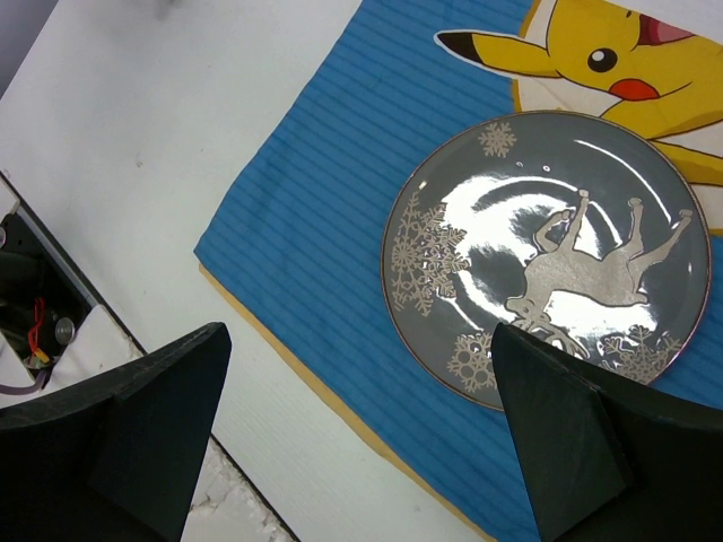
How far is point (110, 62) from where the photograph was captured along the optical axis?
523 mm

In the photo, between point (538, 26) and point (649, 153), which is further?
point (538, 26)

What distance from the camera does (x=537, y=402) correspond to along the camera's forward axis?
109 mm

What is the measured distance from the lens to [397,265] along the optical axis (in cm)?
34.2

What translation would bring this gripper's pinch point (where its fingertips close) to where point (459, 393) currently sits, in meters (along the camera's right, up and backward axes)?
(0.071, -0.066, -0.162)

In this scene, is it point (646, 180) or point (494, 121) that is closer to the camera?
point (646, 180)

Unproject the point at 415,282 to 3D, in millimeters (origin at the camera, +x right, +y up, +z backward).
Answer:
(44, -10, -339)

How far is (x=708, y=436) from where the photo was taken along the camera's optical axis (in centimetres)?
5.5

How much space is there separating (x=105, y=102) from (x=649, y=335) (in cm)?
58.7

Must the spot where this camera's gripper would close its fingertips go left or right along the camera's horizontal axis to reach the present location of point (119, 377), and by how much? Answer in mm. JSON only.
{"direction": "left", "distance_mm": 52}

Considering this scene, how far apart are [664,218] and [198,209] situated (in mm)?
393

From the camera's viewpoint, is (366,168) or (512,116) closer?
(512,116)

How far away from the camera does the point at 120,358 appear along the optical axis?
45.9 cm

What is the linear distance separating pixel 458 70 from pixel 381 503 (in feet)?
1.146

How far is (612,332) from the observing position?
28.8cm

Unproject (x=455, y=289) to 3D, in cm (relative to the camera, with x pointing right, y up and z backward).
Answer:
(7.3, -1.5, -33.2)

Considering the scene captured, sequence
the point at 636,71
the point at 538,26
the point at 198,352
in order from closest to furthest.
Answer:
the point at 198,352 → the point at 636,71 → the point at 538,26

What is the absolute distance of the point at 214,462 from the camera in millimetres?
403

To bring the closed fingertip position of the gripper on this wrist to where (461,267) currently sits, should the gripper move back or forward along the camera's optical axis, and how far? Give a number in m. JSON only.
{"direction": "forward", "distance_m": 0.184}

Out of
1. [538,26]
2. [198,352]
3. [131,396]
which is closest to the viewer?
[131,396]

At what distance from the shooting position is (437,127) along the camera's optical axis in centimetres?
36.1

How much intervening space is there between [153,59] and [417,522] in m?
0.534

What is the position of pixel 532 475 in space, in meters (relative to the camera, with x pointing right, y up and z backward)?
(0.045, -0.053, -0.113)

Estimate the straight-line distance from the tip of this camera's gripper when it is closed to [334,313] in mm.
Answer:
222

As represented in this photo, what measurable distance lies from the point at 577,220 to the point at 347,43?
25.2cm

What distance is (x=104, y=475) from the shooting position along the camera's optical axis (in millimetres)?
78

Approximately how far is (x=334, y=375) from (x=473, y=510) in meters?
0.139
